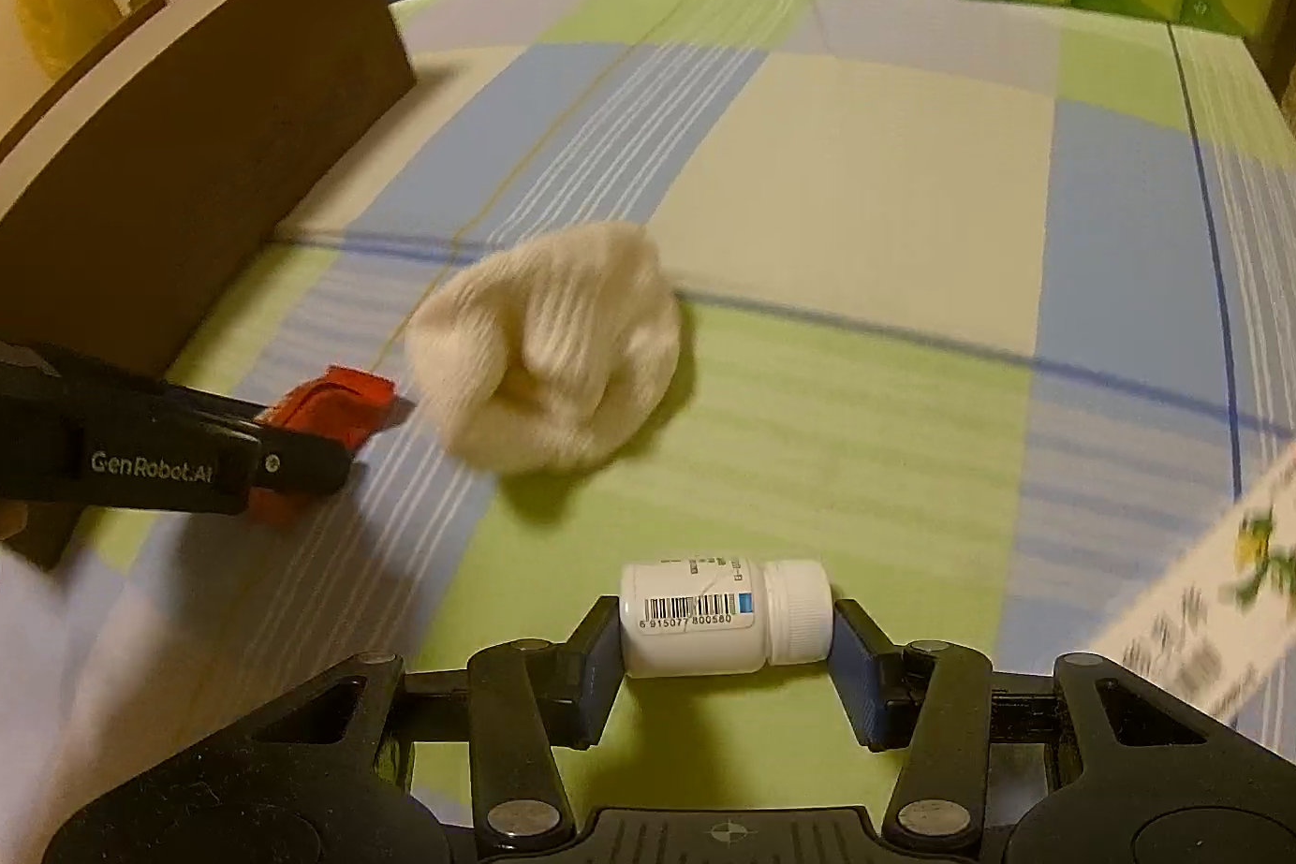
<question>The brown cardboard box at 165,157 would vanish from the frame earliest under a pan in which direction, left or right?</question>
<answer>right</answer>
<question>In a largest-first ranking, would it be wrong to place the white pill bottle at 700,613 behind the white cloth at 544,352?</question>
<answer>no</answer>
<question>If you wanted to hide one of these under the other, which would go underneath, the white cloth at 544,352 or the white pill bottle at 700,613?</question>
<answer>the white pill bottle</answer>
<question>Would cropping away the left half of this picture keep the brown cardboard box at 165,157 in view?</question>
<answer>no</answer>
